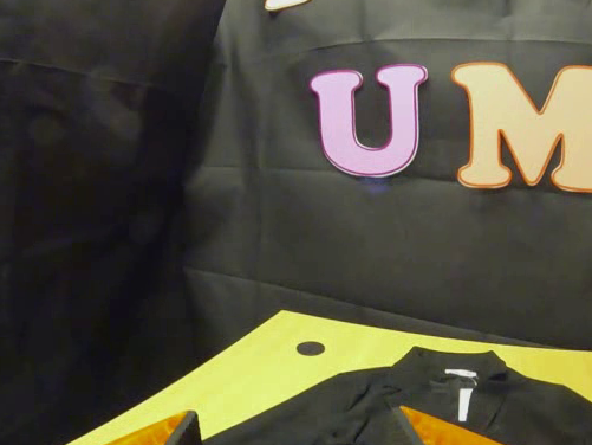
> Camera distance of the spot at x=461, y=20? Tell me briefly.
In camera coordinates, the spot at x=461, y=20 has a depth of 0.67 m.
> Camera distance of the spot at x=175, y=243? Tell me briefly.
In camera coordinates, the spot at x=175, y=243 has a depth of 1.02 m.
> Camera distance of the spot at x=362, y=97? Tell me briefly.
In camera coordinates, the spot at x=362, y=97 has a depth of 0.84 m.
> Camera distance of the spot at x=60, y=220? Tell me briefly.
In camera coordinates, the spot at x=60, y=220 has a depth of 0.64 m.
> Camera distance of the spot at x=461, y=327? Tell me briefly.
In camera coordinates, the spot at x=461, y=327 has a depth of 0.76 m.
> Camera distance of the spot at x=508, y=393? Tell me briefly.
In camera coordinates, the spot at x=508, y=393 has a depth of 0.42 m.
